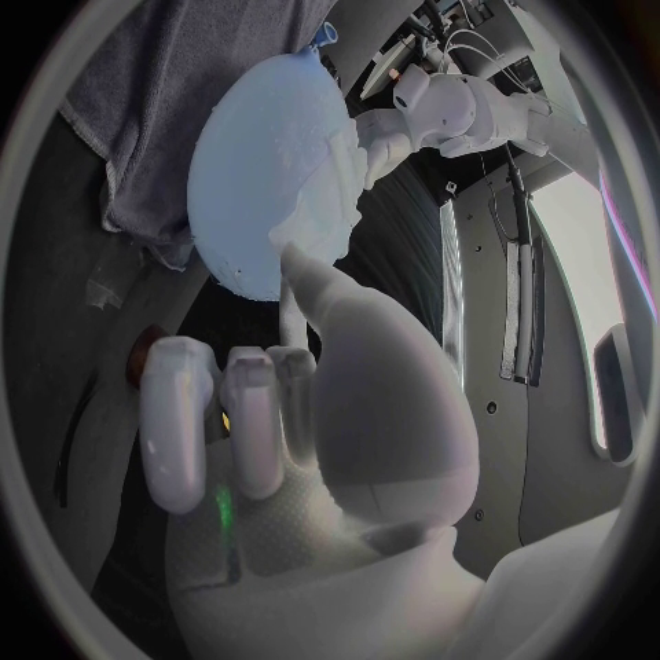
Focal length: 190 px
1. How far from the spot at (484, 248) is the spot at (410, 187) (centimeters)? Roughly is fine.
100 centimeters
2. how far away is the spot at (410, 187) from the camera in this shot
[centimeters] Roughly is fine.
179 centimeters
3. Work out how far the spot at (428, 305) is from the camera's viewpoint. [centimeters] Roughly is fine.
146 centimeters
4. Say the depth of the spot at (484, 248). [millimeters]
1445 millimeters
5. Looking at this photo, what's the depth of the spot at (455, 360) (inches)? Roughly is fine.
51 inches
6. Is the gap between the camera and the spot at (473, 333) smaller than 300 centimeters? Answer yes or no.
Yes
